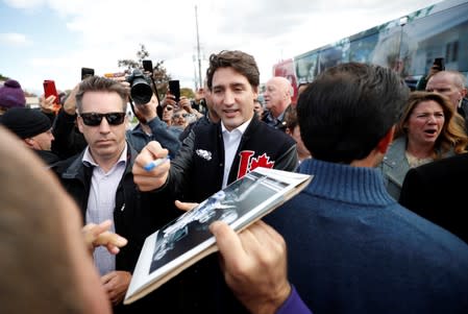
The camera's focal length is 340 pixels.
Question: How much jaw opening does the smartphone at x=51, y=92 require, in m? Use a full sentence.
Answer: The breadth of the smartphone at x=51, y=92 is about 0.061 metres.

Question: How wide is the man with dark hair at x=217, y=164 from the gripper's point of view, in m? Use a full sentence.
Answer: The width of the man with dark hair at x=217, y=164 is 0.485 metres.

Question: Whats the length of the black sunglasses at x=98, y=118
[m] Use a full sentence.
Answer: The real-world length of the black sunglasses at x=98, y=118 comes to approximately 0.133 metres.

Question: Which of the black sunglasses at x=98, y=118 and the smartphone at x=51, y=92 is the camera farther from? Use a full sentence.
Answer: Between the black sunglasses at x=98, y=118 and the smartphone at x=51, y=92, the more distant from the lens is the smartphone.

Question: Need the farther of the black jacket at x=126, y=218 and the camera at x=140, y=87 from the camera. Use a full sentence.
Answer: Of the black jacket at x=126, y=218 and the camera at x=140, y=87, the more distant from the viewpoint is the camera.

